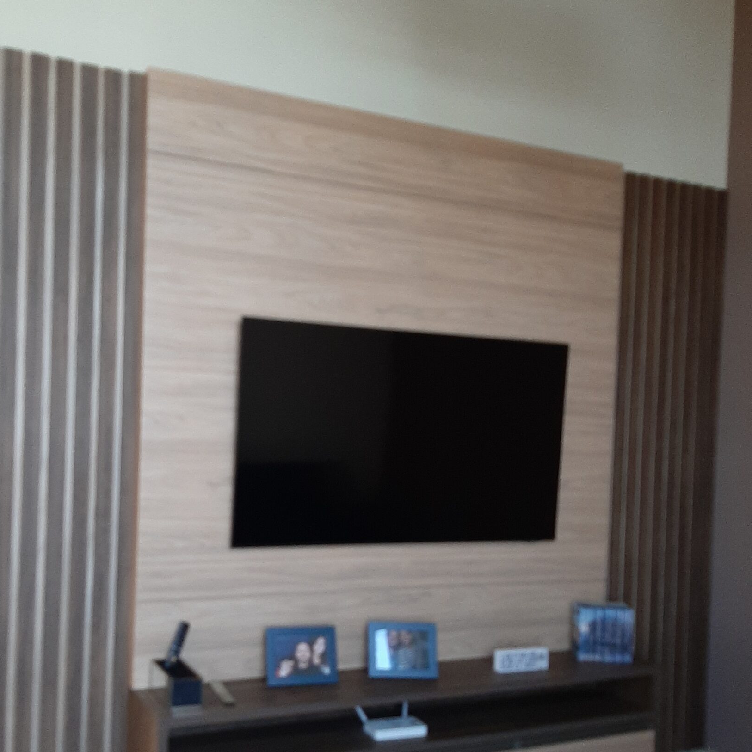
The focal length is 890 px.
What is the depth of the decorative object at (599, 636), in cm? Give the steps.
Opposite edges: (572, 632), (634, 632)
Real span ≈ 23.6 cm
Span in pixels = 634 − 572 = 62 px
Depth = focal length × real span / span in pixels = 890 × 23.6 / 62 = 338.8 cm
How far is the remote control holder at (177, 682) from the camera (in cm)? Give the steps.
Opposite edges: (176, 658), (195, 706)
Real span ≈ 14.9 cm
Span in pixels = √((195 − 176)² + (706 − 658)²) = 52 px
Depth = focal length × real span / span in pixels = 890 × 14.9 / 52 = 255.0 cm
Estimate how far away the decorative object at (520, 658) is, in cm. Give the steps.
Opposite edges: (492, 661), (549, 658)
Real span ≈ 19.9 cm
Span in pixels = √((549 − 492)² + (661 − 658)²) = 57 px
Depth = focal length × real span / span in pixels = 890 × 19.9 / 57 = 310.7 cm
